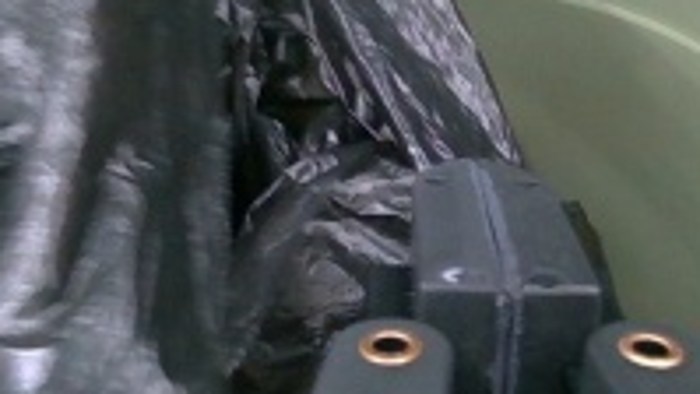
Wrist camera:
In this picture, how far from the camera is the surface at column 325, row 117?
170 mm

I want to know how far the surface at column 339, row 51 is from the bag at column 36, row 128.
86 mm

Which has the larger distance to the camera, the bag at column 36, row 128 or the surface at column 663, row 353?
the bag at column 36, row 128

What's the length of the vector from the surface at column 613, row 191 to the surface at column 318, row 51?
124 mm

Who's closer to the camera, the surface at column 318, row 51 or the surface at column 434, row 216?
the surface at column 434, row 216

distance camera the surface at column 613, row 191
246 mm

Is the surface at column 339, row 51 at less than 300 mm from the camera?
yes

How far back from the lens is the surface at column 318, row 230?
156 mm

